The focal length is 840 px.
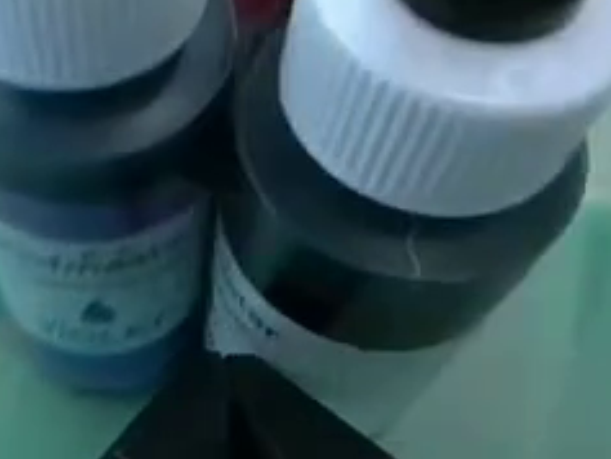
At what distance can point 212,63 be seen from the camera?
9.1 centimetres

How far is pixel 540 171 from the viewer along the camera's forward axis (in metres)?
0.080

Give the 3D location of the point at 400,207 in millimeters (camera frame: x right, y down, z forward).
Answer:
(9, -2, 82)

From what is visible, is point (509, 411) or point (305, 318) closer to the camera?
point (305, 318)

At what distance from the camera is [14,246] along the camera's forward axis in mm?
99

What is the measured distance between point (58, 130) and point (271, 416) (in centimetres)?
3.7

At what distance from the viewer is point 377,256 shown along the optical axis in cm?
8.4

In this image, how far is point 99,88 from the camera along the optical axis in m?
0.082

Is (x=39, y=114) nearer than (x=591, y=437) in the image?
Yes

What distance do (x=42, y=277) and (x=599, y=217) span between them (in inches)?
4.65

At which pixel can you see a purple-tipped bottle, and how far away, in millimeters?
[63,65], 77 millimeters

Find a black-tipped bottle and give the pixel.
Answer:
[439,117]

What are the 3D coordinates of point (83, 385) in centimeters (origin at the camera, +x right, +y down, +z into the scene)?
(-3.8, 2.7, 13.7)

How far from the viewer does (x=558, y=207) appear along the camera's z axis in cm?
9.0

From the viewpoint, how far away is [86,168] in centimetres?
8.5

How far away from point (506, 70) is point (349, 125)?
0.045 feet

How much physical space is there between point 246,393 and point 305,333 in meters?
0.011

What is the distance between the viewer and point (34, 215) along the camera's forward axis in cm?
9.1

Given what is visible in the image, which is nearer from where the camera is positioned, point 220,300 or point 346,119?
point 346,119
